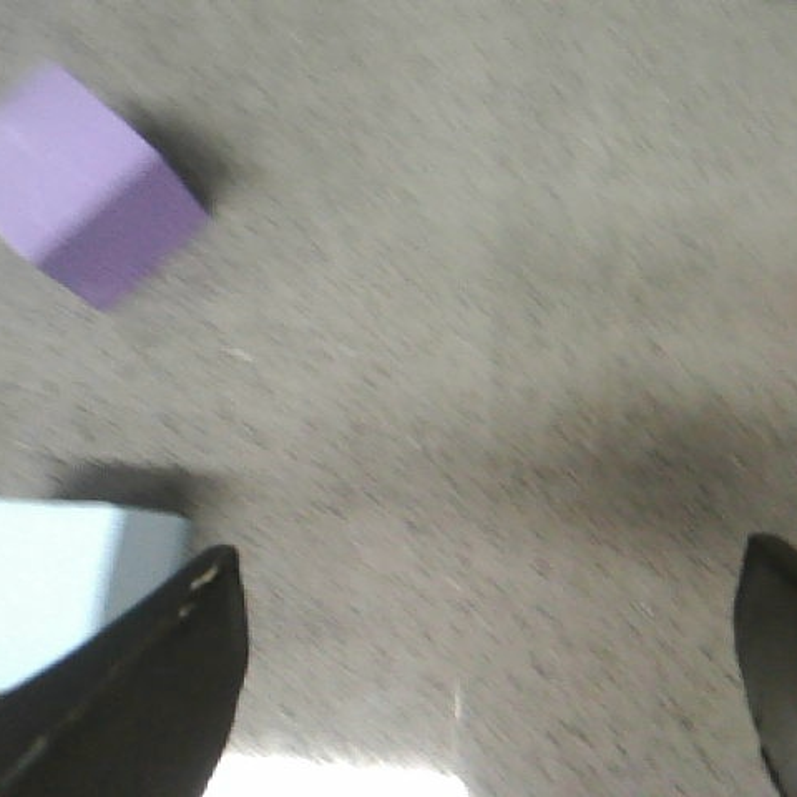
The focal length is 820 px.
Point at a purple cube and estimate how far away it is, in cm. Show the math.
Pixel: (62, 178)
Edges: (14, 248), (132, 130)
Size in the image = sqrt((132 - 14)^2 + (248 - 130)^2) = 167 px
True size ≈ 5.9 cm
Distance from the camera = focal length * true size / size in the image = 820 * 5.9 / 167 = 29.0 cm
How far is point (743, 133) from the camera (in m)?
0.37
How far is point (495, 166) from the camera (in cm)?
36.6
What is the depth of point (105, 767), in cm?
7.5
